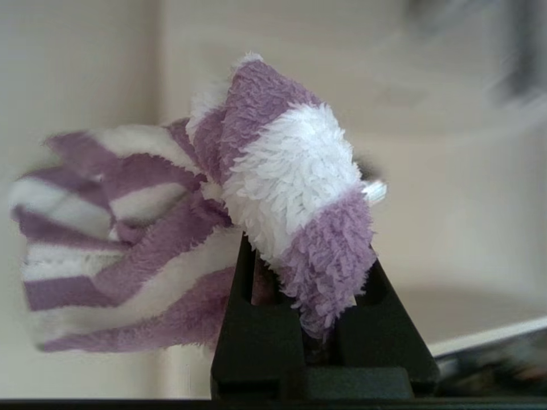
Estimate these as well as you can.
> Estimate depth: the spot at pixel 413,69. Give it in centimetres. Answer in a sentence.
I'd say 45.3cm.
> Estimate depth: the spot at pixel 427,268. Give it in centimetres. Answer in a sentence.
I'd say 58.9cm.
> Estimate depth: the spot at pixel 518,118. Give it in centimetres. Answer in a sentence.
I'd say 57.9cm.
